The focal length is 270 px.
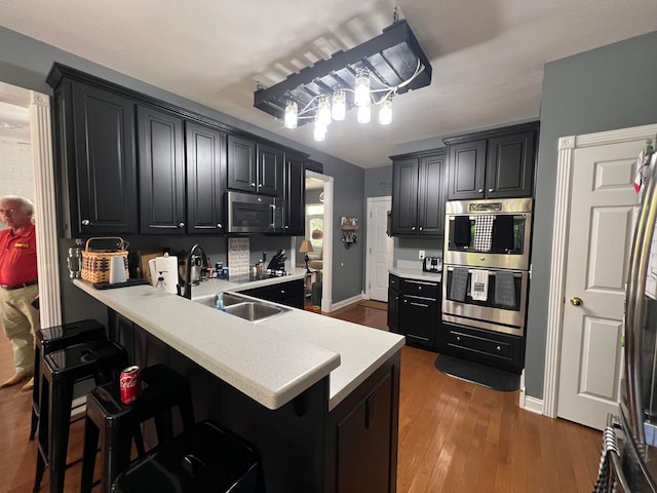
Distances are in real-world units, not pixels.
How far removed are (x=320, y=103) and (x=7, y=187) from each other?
17.7 feet

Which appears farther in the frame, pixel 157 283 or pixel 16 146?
pixel 16 146

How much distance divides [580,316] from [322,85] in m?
2.58

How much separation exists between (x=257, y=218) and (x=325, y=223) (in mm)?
1916

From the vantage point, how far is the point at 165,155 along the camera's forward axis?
2320mm

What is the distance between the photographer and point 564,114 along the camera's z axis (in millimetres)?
2039

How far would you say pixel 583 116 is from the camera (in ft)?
6.46

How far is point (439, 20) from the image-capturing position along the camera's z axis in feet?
5.42

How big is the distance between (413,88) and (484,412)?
2.63 meters

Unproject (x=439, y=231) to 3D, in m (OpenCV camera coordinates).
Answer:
(1.46, -0.20, 3.59)

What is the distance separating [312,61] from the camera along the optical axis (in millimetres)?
2084

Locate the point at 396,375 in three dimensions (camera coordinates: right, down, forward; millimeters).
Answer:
(335, 632, 1339)

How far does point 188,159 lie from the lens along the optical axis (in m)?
2.47

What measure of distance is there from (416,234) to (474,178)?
1.06 metres

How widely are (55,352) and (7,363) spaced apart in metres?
2.33

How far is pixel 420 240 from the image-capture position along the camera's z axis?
4.25 m

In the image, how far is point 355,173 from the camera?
540cm

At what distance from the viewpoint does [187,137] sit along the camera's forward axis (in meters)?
2.45

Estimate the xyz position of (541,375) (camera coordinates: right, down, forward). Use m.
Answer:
(1.71, 1.04, 2.20)

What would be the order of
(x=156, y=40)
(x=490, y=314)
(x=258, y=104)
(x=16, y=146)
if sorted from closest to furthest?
(x=156, y=40) → (x=258, y=104) → (x=490, y=314) → (x=16, y=146)

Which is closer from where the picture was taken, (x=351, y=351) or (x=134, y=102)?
(x=351, y=351)

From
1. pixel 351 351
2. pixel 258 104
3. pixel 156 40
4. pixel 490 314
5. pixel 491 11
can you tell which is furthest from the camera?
pixel 490 314

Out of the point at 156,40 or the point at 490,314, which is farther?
the point at 490,314
